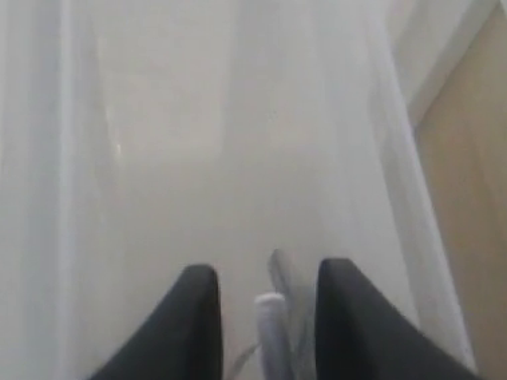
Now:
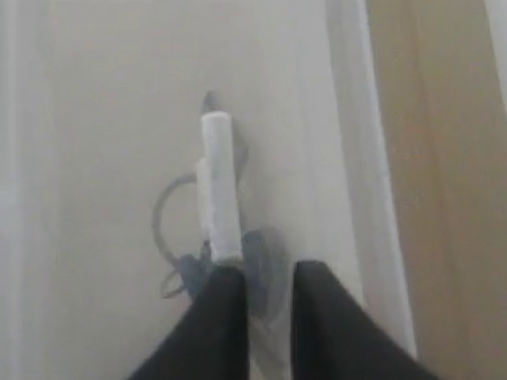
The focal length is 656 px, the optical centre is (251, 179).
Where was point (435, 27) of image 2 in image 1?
out of view
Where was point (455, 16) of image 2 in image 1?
out of view
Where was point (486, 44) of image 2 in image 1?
out of view
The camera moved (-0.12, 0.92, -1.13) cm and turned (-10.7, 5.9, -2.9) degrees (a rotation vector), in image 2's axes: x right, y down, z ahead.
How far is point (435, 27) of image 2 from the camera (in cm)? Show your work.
Same point in image 1: out of view, so can't triangulate
Depth by eye ~ 25.8 cm
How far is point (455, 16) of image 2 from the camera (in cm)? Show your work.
Same point in image 1: out of view, so can't triangulate
Depth by eye ~ 24.5 cm
